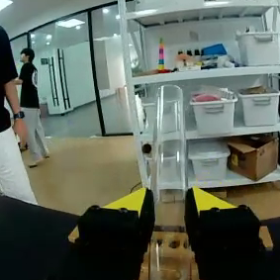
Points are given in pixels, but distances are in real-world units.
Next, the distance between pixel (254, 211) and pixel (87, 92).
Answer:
3.30 metres
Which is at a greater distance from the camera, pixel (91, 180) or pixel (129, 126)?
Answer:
pixel (129, 126)
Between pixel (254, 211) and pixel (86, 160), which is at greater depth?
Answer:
pixel (86, 160)
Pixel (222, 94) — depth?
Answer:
1.18 metres
